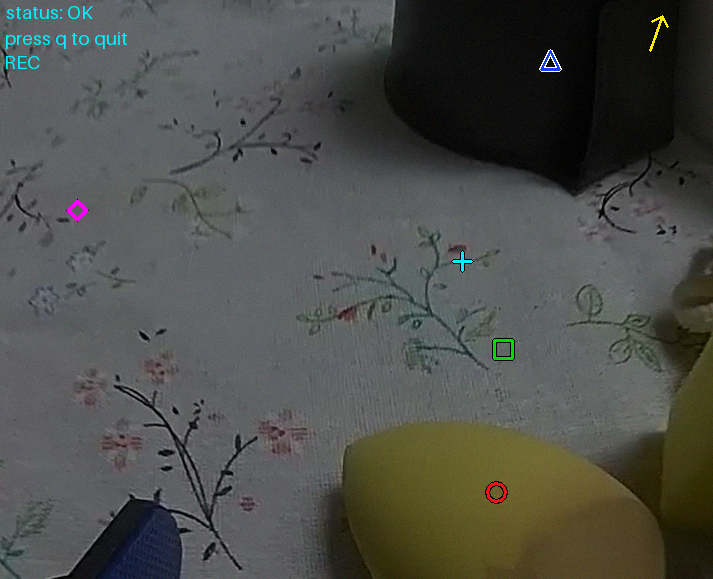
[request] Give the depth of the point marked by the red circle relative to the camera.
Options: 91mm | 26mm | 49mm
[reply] 91mm
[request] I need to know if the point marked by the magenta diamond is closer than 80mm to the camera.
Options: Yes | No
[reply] No
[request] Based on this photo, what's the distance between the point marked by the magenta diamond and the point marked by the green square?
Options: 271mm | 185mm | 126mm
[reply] 126mm
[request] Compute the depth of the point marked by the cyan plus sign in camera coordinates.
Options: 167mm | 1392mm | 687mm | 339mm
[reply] 167mm
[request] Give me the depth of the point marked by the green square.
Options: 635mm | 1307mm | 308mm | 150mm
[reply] 150mm
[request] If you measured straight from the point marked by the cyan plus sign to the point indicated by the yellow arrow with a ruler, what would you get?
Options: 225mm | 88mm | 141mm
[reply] 88mm
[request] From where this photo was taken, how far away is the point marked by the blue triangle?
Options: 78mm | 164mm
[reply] 164mm
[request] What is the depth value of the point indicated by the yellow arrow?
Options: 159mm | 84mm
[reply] 159mm
